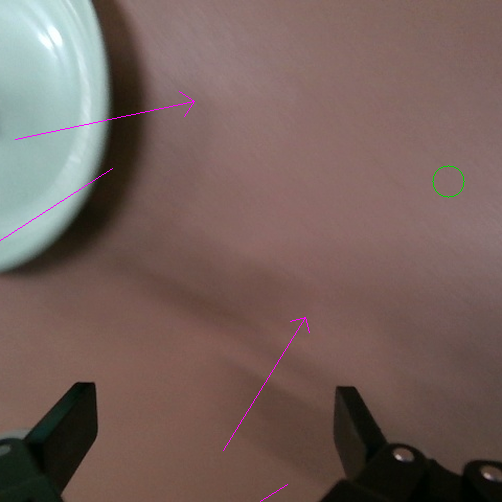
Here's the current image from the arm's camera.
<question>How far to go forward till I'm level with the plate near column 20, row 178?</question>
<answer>76 millimeters.</answer>
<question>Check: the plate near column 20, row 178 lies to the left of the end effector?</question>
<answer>Yes.</answer>
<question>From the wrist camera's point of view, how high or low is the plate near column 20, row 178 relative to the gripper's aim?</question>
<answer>100 millimeters up.</answer>
